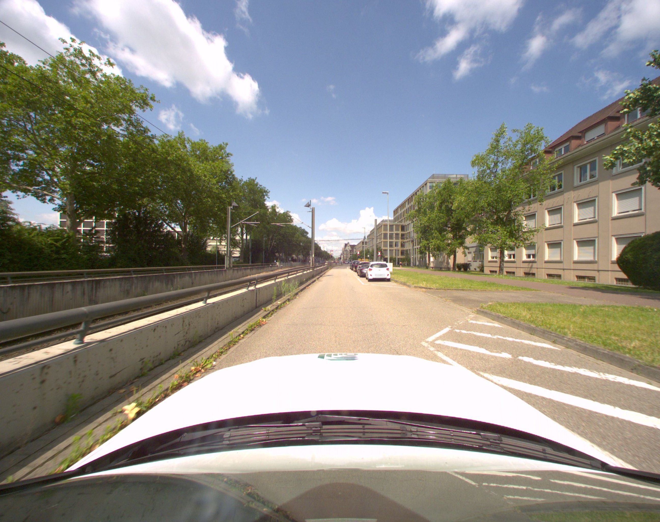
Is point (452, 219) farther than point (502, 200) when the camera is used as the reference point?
Yes

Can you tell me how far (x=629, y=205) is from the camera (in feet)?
64.8

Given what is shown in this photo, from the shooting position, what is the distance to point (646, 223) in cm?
1843

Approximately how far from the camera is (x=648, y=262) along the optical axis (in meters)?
14.3

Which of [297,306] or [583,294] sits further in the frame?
[583,294]

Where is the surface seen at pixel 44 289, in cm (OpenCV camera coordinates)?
(-1027, 105, 873)

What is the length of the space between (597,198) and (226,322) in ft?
103

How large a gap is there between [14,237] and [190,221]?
981 inches

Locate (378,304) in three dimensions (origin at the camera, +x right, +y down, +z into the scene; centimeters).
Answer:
(155, 158, 870)

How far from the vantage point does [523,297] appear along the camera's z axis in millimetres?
10246

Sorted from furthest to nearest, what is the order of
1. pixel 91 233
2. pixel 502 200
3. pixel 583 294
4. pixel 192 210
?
pixel 192 210 → pixel 502 200 → pixel 91 233 → pixel 583 294

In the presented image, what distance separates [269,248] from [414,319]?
73943 mm

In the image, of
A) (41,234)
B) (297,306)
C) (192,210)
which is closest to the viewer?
(297,306)

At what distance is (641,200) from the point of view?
62.1ft

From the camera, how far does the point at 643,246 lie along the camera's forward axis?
1466 centimetres

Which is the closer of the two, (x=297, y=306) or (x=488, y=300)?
(x=297, y=306)

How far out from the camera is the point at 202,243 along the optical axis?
123 ft

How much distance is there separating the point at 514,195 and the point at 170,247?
38507 mm

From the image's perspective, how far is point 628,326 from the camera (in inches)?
209

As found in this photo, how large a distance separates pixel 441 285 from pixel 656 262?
39.9 ft

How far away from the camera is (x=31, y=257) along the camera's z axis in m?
16.7

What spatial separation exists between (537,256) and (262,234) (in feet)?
204

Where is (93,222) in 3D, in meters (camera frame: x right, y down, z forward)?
(-22.53, -3.45, 23.05)
